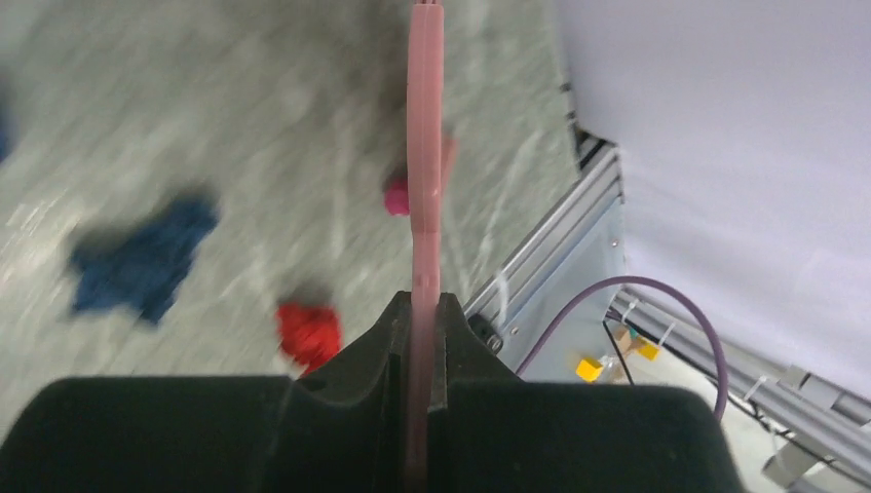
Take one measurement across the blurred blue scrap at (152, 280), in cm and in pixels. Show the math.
Physical size ≈ 3.3 cm
Opposite edges: (131, 235), (167, 310)
Apparent size = √((167 − 131)² + (310 − 235)²) = 83 px
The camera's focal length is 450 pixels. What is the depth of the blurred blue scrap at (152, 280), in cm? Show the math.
Distance from the camera = focal length × physical size ÷ apparent size = 450 × 3.3 ÷ 83 = 17.9 cm
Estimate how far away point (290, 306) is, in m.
0.244
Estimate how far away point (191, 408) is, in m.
0.033
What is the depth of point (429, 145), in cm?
12.7
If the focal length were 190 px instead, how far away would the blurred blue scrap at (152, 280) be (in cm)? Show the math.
Distance from the camera = focal length × physical size ÷ apparent size = 190 × 3.3 ÷ 83 = 7.6 cm
